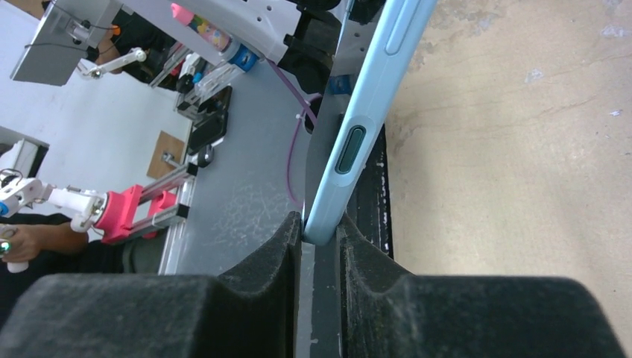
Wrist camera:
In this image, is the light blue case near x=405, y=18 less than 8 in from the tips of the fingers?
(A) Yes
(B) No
(A) Yes
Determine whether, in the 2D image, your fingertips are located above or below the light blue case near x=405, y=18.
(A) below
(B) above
(A) below
